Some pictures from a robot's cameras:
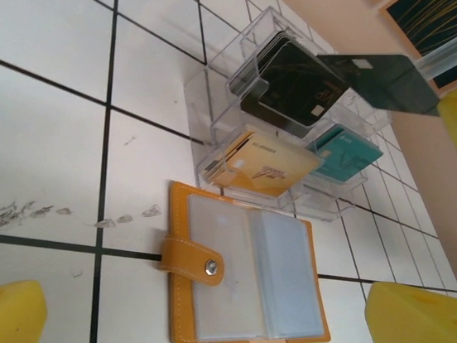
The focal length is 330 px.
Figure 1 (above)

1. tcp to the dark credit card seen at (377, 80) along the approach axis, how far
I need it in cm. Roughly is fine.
about 18 centimetres
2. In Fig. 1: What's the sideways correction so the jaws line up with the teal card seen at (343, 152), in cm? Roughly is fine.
right: 13 centimetres
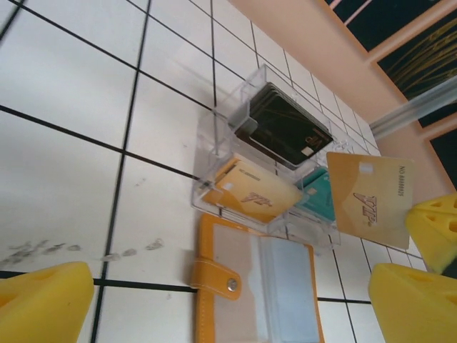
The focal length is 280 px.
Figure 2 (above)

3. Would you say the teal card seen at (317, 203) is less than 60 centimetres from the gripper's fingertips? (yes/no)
yes
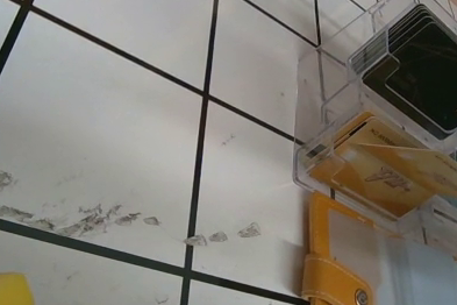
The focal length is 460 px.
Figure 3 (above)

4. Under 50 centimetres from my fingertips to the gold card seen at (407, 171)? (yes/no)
yes
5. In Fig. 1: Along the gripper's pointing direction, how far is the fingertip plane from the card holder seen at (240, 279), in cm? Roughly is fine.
about 10 centimetres
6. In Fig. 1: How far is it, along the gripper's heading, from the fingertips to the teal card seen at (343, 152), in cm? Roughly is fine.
about 22 centimetres
